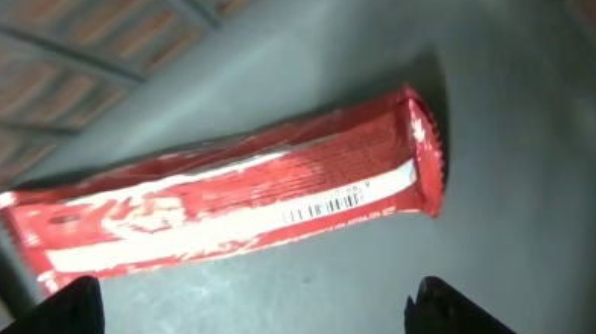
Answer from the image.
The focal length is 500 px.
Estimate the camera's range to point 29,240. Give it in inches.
~7.6 inches
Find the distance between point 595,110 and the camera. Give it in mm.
~191 millimeters
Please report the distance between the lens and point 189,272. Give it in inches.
~8.4 inches
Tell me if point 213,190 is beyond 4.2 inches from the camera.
yes
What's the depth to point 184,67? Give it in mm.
~195 millimeters
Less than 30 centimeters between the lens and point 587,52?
yes
